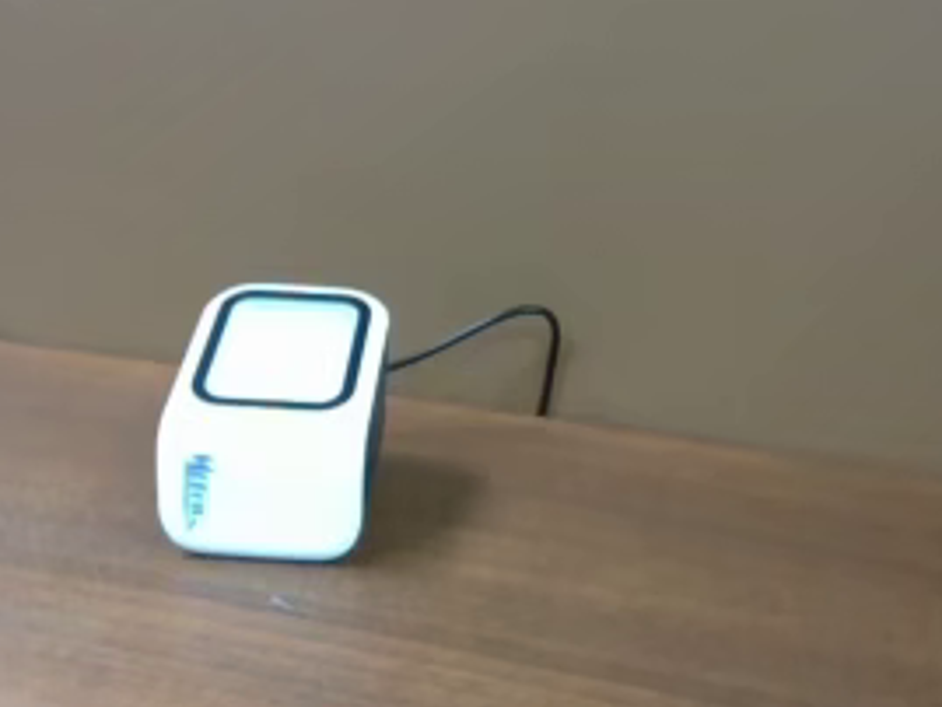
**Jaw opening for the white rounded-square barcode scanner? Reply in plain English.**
Maybe 9 centimeters.

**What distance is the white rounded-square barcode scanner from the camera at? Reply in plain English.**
Estimated at 48 centimeters.

